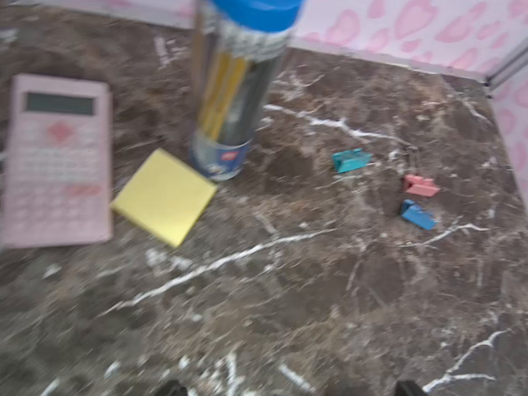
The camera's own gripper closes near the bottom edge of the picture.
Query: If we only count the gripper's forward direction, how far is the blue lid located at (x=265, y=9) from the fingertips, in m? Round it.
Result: 0.13 m.
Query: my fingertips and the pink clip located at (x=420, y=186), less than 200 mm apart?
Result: no
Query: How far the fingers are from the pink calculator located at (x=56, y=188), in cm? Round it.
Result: Around 29 cm, I'd say.
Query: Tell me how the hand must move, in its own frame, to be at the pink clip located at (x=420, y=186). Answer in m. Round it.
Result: Move the gripper 0.20 m right, 0.04 m down and 0.35 m forward.
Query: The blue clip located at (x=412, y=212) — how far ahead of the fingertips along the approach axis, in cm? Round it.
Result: Around 32 cm to go.
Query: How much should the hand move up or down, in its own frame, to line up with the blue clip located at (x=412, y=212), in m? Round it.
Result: Shift 0.07 m down.
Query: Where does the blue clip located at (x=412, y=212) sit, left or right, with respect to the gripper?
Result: Right for the blue clip located at (x=412, y=212).
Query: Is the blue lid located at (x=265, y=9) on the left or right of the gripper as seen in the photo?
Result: I'm going with left.
